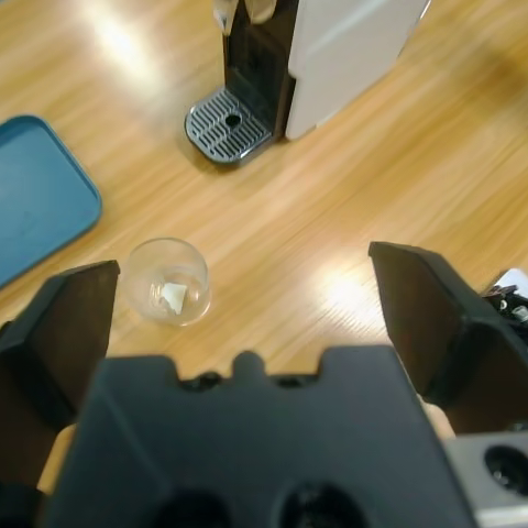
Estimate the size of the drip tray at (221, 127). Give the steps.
Real span: about 8.5 cm
Edge pixels: (198, 103), (249, 154)
Apparent span = sqrt((249 - 198)^2 + (154 - 103)^2) = 72 px
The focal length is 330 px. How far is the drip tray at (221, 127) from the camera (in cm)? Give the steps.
Distance from the camera = focal length * real span / apparent span = 330 * 8.5 / 72 = 39.0 cm
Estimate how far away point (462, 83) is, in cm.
41.6
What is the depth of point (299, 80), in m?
0.298
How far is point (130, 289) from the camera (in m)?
0.350
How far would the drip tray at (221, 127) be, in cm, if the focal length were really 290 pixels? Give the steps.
Distance from the camera = focal length * real span / apparent span = 290 * 8.5 / 72 = 34.2 cm
